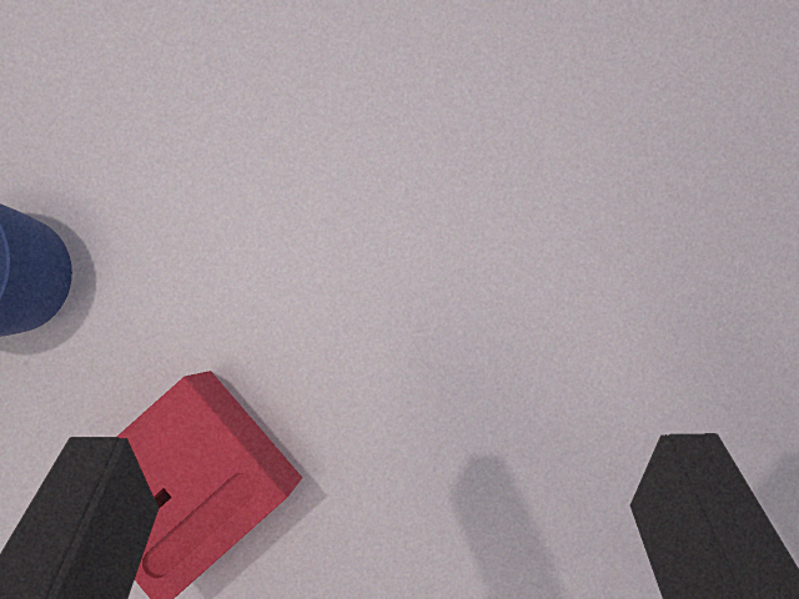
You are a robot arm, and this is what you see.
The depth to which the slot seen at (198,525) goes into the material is 3 millimeters.
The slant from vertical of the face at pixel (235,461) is 90 degrees.
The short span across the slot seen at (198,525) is 12 millimeters.
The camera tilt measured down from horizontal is 87 degrees.
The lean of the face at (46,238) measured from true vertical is 6 degrees.
